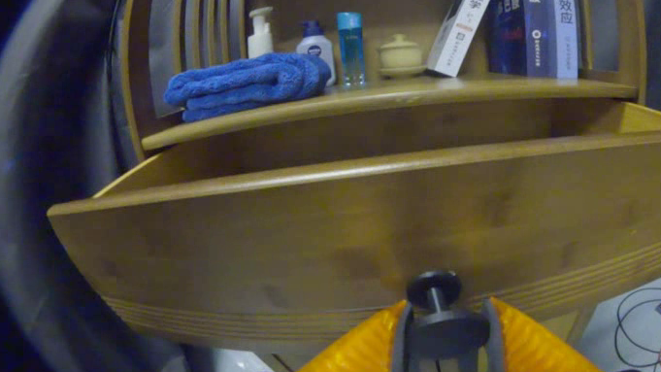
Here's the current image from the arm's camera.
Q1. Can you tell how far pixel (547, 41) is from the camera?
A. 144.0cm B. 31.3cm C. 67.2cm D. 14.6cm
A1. B.

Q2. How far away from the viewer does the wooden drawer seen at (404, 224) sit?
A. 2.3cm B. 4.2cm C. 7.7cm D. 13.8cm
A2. D.

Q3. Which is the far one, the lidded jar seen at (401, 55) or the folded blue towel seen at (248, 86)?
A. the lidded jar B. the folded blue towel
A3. A.

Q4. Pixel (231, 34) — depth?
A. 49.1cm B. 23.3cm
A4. A.

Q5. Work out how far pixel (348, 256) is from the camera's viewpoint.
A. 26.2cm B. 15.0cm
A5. B.

